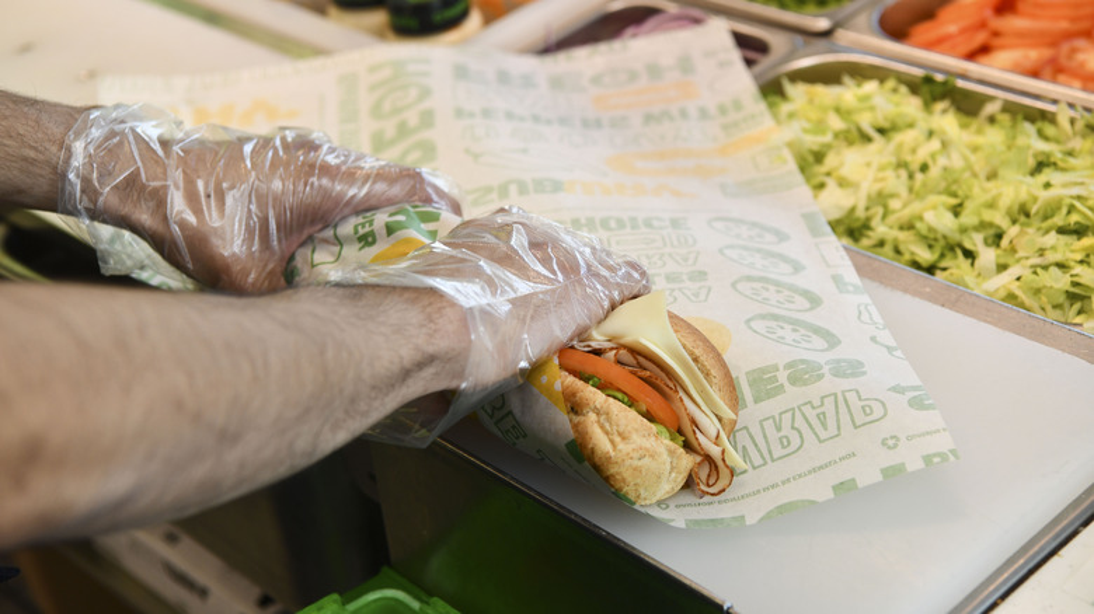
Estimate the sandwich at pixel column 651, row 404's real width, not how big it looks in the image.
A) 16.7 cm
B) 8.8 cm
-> B
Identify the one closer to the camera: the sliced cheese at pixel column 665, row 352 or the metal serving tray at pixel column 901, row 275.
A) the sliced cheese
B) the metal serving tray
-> A
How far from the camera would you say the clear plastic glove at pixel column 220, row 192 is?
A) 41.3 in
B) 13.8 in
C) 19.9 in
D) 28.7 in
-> D
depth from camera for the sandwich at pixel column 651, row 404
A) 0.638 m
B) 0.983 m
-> A
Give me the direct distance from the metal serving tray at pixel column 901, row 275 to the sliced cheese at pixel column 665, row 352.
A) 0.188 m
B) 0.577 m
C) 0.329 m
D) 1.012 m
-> A
